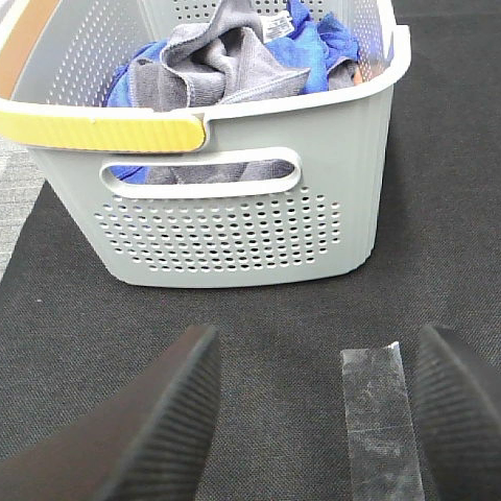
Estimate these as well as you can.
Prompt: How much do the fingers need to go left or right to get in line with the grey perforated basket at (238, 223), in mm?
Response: 52 mm to the left

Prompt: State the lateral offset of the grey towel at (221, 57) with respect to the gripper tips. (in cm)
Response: 7.0 cm to the left

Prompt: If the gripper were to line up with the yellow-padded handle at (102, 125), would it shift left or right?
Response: left

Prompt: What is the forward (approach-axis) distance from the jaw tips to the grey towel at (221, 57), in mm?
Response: 322 mm

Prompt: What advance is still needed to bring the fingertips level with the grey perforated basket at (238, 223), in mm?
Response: 234 mm

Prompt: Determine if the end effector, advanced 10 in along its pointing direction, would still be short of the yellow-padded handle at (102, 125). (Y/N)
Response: N

